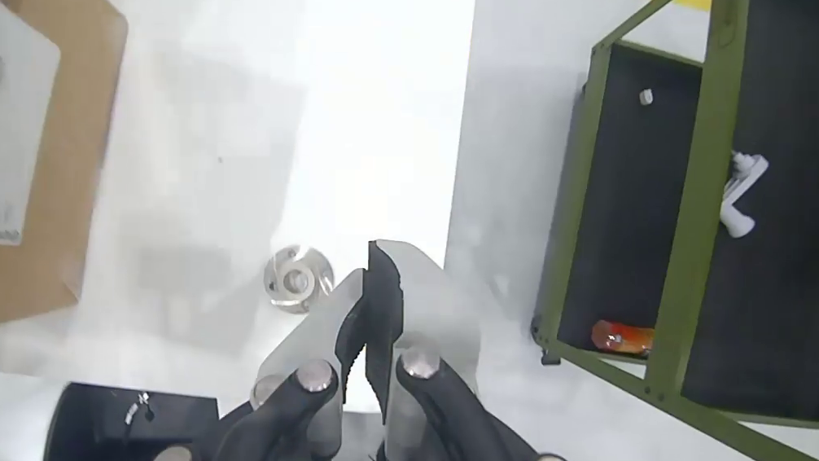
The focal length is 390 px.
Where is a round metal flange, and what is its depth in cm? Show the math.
Position in the image: (299, 276)
Edge pixels: (271, 300), (322, 255)
Apparent size = sqrt((322 - 271)**2 + (300 - 255)**2) = 68 px
Real size ~ 5.4 cm
Distance from the camera = focal length * real size / apparent size = 390 * 5.4 / 68 = 31.0 cm
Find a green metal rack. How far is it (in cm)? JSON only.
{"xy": [773, 323], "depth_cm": 53.8}
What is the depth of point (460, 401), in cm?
7.8
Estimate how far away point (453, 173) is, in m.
0.320
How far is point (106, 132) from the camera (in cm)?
30.5
